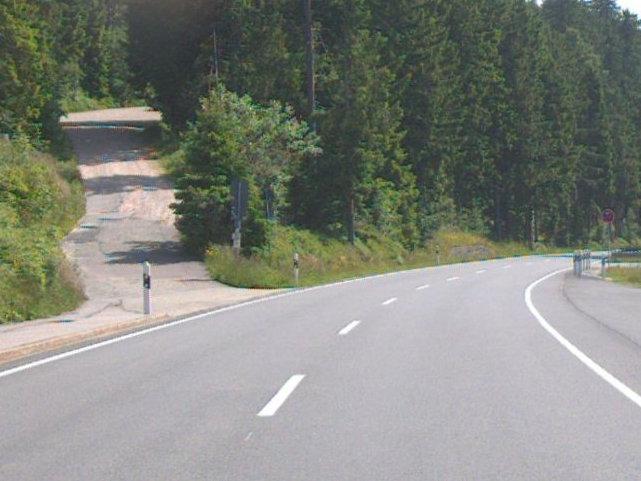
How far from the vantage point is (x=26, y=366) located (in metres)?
19.7

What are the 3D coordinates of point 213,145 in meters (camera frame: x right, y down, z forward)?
(-3.87, -3.30, 59.11)

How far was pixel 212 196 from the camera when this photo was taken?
58.1m

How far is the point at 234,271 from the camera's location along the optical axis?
5328 centimetres

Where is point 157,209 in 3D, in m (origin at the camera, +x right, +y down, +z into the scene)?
(-7.26, -1.34, 72.72)

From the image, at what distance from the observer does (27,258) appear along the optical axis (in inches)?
1375

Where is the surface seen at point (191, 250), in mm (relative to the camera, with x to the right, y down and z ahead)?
(-4712, 350, 59329)

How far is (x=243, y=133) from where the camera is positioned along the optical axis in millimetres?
60477

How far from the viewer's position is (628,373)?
1782cm

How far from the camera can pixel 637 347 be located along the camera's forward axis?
72.0 ft

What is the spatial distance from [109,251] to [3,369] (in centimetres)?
4066

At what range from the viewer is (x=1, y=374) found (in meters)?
18.5

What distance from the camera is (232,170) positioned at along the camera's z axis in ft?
195
